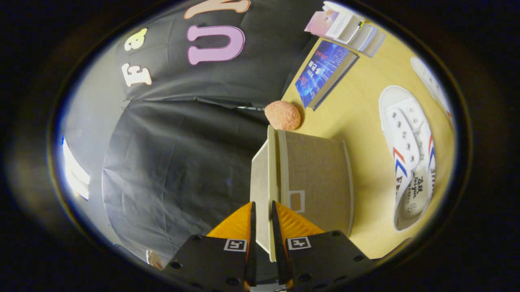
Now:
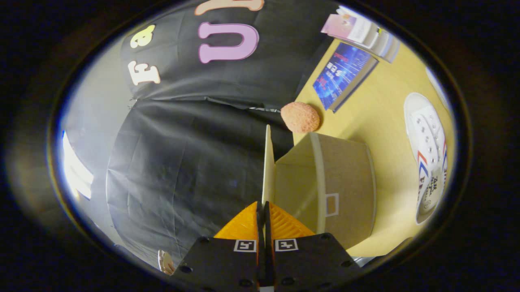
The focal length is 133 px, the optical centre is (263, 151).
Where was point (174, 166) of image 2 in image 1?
[165, 164]
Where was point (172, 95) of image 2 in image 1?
[163, 95]
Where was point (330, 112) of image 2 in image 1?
[310, 110]
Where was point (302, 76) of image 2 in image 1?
[289, 74]
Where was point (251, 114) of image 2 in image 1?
[239, 113]
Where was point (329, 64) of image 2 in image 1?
[310, 62]
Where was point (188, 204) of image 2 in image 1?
[178, 201]
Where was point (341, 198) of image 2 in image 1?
[307, 196]
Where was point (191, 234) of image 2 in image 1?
[181, 232]
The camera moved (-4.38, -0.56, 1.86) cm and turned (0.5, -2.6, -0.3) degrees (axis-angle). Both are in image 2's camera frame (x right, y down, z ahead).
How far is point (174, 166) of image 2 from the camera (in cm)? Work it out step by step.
In image 1: (165, 164)
Lens distortion: too large to triangulate
Depth by eye ≈ 62.8 cm
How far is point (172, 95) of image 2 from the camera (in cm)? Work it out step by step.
In image 1: (163, 95)
Lens distortion: too large to triangulate
Depth by eye ≈ 70.9 cm
